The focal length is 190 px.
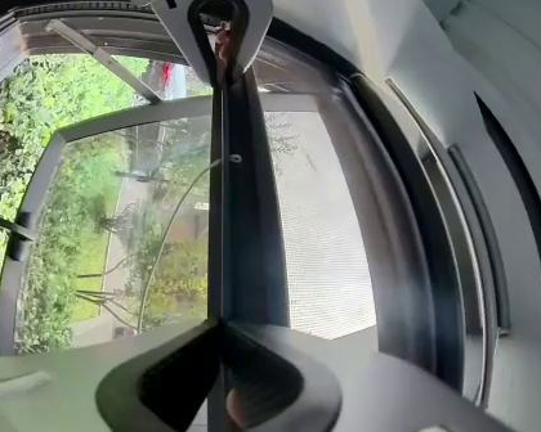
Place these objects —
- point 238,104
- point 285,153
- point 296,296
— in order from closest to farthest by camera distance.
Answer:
point 238,104
point 296,296
point 285,153

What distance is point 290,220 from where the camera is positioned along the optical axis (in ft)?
1.151

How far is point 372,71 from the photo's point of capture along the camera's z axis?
1.422 feet

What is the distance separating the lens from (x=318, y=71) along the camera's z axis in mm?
396

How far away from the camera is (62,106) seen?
1.349 feet

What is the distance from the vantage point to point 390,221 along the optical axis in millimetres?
324

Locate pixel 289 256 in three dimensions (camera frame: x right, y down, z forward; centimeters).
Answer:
(3.2, 6.7, 32.4)

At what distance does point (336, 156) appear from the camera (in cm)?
43.1

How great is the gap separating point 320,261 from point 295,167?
19.0 cm

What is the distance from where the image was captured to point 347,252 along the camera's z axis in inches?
13.54

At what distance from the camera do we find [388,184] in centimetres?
33.5

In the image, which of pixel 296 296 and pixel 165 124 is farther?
pixel 165 124

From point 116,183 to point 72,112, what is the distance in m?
0.603

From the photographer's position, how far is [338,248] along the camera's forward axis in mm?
345

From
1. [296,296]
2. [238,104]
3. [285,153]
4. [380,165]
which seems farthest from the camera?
[285,153]

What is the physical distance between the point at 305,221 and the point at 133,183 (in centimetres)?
35.2

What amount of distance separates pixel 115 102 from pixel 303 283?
60.10 inches

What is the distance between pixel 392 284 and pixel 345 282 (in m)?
0.077

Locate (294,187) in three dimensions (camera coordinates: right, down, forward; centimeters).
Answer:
(4.6, -5.6, 38.1)

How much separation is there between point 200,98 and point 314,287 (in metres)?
0.475

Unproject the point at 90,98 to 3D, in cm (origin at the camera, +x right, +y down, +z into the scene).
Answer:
(-81.0, -58.8, 59.6)

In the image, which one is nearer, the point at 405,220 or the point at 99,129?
the point at 405,220

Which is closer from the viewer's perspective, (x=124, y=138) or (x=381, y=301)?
(x=381, y=301)
